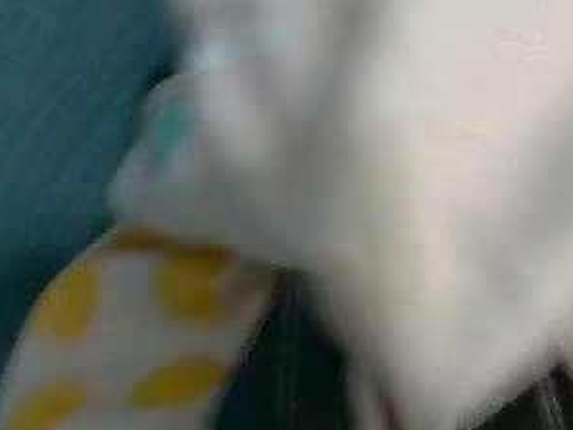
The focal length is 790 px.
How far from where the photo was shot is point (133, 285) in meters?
0.121

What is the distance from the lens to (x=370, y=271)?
6.8 cm

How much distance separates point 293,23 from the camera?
85 millimetres

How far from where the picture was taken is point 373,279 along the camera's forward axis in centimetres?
6.8

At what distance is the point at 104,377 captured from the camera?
0.383ft

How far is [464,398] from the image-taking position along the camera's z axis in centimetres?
6.8

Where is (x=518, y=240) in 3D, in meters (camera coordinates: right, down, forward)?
(0.020, 0.002, 0.066)

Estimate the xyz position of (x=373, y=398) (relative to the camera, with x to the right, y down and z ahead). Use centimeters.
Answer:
(0.8, 1.6, 7.0)

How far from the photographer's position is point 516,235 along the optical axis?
66 millimetres

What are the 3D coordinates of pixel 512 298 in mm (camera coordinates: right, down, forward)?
(19, 7, 67)

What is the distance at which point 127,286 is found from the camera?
122 millimetres

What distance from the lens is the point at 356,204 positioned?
6.7 centimetres
